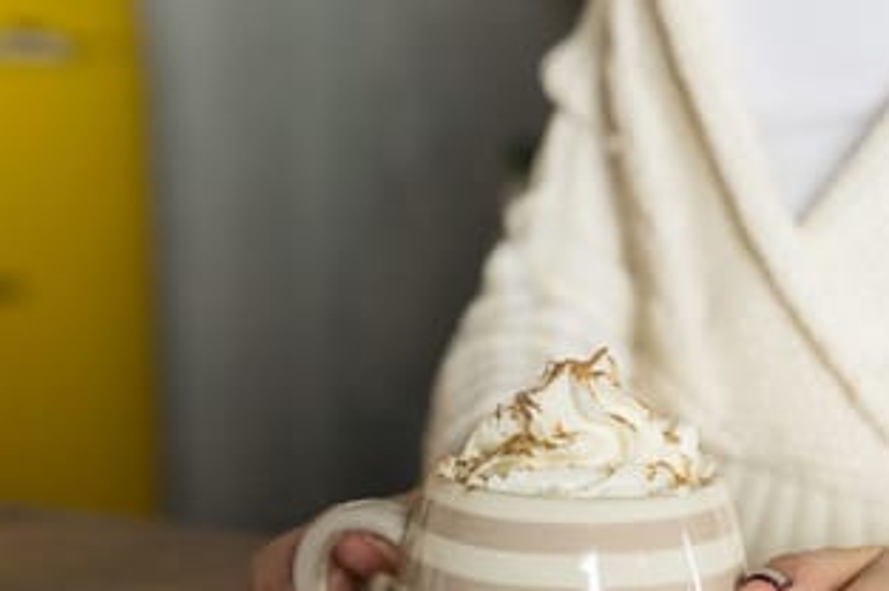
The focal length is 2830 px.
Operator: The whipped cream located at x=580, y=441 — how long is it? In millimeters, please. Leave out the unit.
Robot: 71
